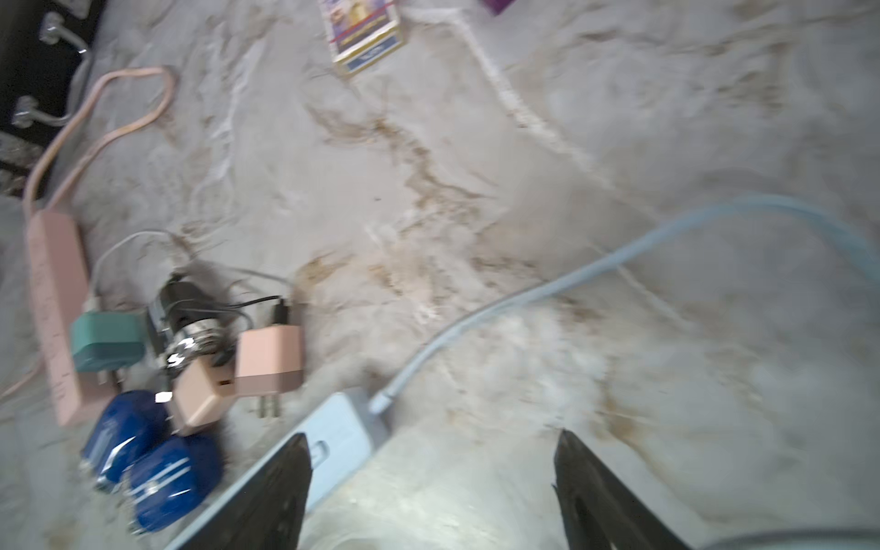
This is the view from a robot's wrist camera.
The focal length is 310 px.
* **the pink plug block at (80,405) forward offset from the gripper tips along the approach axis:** 5.3 in.
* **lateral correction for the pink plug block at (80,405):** Left.
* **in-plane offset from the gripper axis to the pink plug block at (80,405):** 12.7 in to the left; 5.4 in down.
